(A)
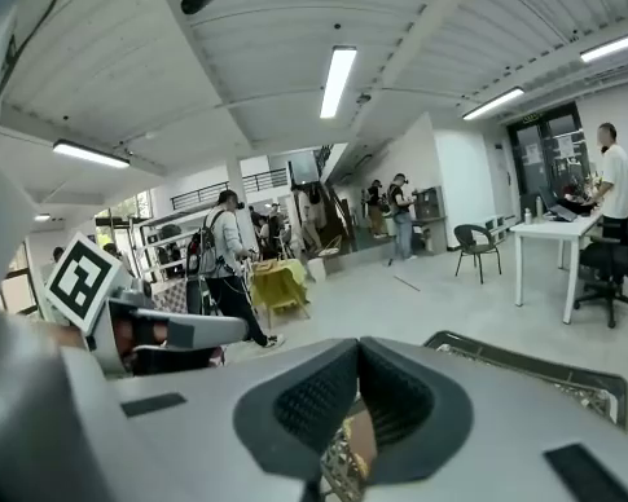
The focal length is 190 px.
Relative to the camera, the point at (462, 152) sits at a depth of 9.4ft.
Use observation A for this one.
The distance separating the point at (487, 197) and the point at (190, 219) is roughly 19.5ft.
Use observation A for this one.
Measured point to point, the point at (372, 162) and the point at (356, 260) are 9.9ft apart.
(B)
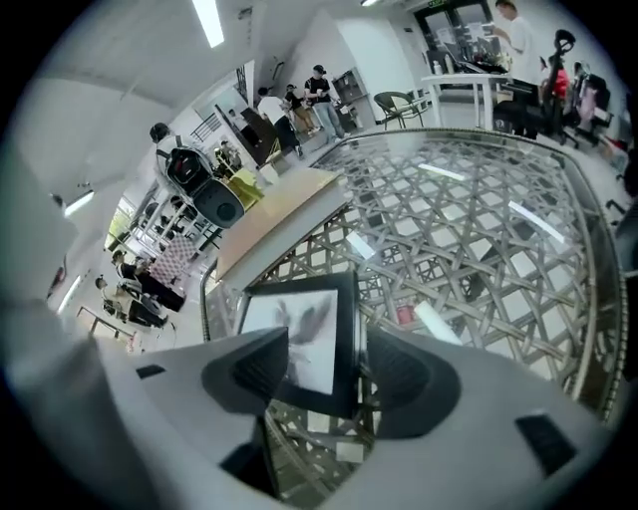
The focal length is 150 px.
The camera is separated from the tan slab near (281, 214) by 0.6ft.
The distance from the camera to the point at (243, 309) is 0.6ft.
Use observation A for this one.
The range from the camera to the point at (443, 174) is 9.6ft.
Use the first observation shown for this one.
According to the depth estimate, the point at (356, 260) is 13.1ft from the camera.
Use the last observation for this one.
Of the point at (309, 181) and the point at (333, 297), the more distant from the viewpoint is the point at (309, 181).
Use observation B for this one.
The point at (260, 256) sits 0.6ft from the camera.
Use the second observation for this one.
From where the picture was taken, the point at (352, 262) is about 0.5ft away.
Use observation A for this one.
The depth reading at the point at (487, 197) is 9.7ft.
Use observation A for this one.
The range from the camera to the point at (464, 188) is 9.7ft.
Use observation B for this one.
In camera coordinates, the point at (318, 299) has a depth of 0.4ft.
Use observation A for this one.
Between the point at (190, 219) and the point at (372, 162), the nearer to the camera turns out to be the point at (190, 219).
